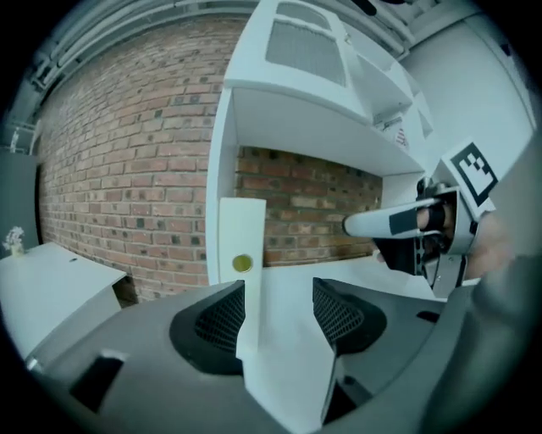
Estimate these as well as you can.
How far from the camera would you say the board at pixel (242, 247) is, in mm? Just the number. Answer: 188
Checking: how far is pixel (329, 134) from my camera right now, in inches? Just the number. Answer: 10.8
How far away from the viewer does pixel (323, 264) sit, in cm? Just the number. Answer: 50.9
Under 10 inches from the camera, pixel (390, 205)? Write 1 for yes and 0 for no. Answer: 0
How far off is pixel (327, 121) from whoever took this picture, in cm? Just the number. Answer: 22.7
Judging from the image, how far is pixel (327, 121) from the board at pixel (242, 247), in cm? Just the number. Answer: 30.0
